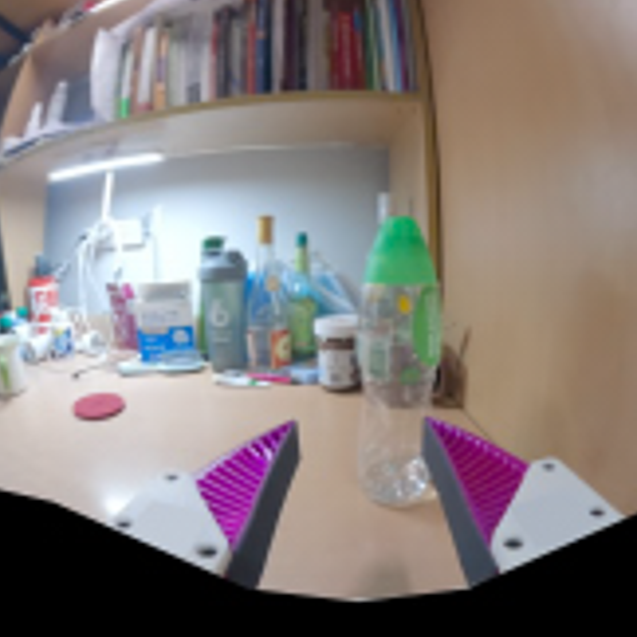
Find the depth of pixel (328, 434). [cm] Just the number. 38.9
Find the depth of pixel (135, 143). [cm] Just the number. 54.8
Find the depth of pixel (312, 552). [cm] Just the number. 20.5
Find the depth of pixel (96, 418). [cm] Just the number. 38.5
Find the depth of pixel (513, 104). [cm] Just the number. 24.5
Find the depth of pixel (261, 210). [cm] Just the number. 84.2
